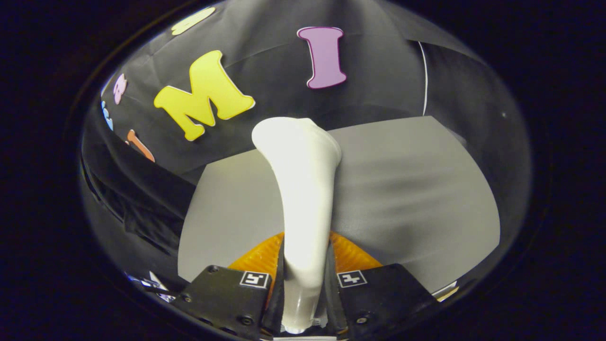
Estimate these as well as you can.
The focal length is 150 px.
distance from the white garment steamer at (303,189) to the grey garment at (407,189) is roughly 14 centimetres
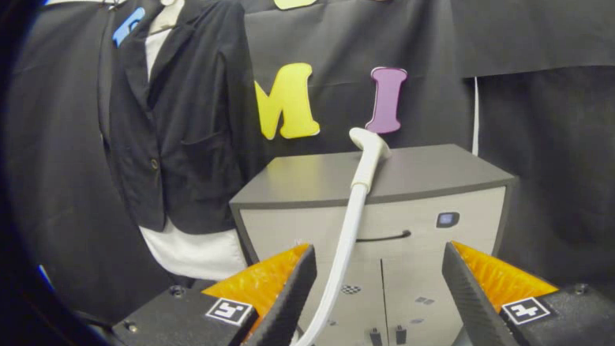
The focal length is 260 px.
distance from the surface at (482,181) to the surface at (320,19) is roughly 89 centimetres
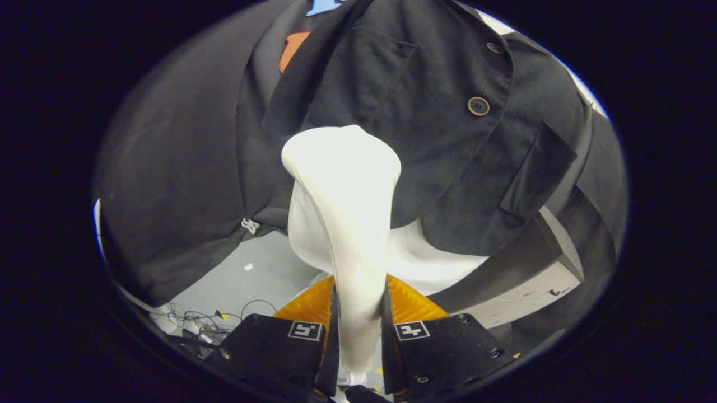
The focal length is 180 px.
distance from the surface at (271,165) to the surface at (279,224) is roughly 20 centimetres
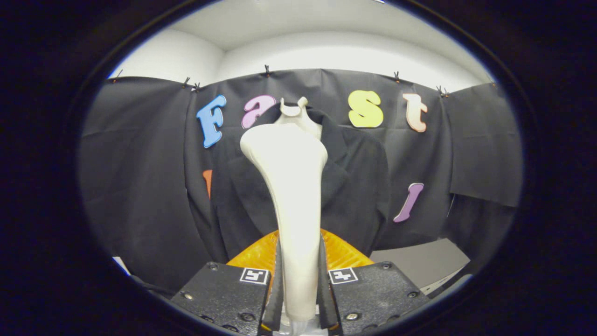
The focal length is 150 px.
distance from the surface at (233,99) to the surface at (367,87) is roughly 39 centimetres
